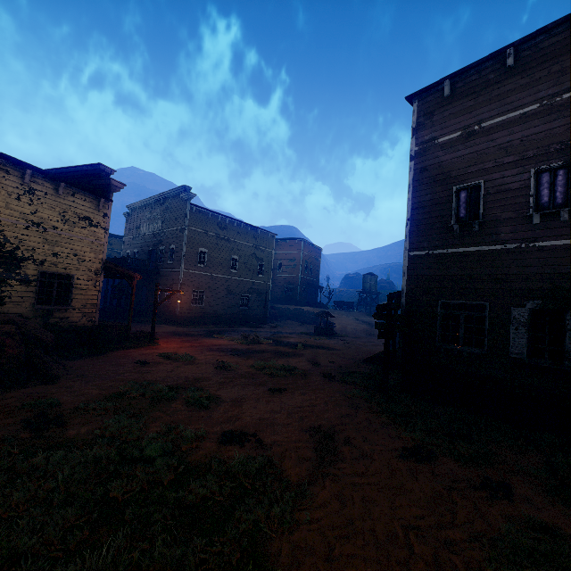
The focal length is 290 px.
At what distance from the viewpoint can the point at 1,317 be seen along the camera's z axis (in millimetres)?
8938

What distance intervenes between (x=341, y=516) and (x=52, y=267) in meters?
13.7

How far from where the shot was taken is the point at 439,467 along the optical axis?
525cm

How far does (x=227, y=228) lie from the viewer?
2981 cm

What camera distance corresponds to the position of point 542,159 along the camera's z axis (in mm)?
7938

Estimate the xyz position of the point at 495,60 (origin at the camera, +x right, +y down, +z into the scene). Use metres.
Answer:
(6.65, -7.13, 9.03)

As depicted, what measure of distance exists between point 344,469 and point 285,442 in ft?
4.46

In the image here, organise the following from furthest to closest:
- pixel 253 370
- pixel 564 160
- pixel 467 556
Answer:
pixel 253 370 > pixel 564 160 > pixel 467 556

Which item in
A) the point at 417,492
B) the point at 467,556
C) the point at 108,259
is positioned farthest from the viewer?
the point at 108,259

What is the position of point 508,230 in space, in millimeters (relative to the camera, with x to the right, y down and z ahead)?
(6532, -1604, 8344)

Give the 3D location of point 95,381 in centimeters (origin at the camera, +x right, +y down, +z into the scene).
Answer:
(-586, 296, 882)

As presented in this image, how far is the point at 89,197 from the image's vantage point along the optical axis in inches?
517

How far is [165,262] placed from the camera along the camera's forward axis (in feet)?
91.6

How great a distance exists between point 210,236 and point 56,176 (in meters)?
16.0

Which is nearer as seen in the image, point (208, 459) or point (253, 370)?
point (208, 459)

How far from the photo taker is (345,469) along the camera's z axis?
5.00 m

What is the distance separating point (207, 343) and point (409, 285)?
12221 mm

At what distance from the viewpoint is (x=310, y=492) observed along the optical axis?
4379mm

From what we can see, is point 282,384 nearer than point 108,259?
Yes

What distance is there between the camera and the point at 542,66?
815 centimetres

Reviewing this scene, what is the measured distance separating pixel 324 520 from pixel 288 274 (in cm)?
4458

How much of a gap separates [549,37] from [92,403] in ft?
51.6

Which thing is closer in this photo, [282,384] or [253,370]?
[282,384]
